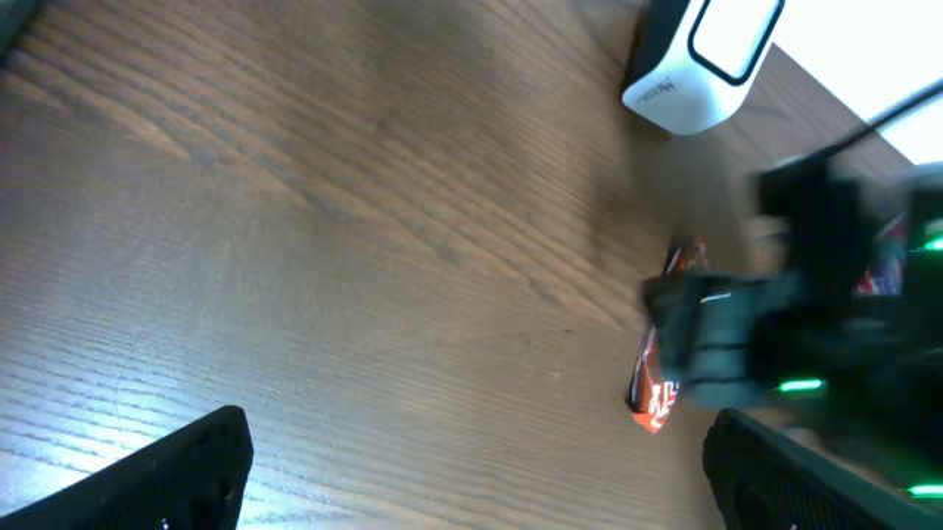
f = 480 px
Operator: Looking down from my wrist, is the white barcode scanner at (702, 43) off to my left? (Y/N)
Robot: N
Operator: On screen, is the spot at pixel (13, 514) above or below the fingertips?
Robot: The spot at pixel (13, 514) appears below the fingertips in the shot.
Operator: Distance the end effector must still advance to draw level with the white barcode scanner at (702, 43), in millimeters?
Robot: 322 mm from the fingertips.
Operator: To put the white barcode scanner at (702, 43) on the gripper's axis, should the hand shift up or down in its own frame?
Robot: You'd move up.
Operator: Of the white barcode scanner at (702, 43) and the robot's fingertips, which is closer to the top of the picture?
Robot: The white barcode scanner at (702, 43) is closer to the top edge than the robot's fingertips.
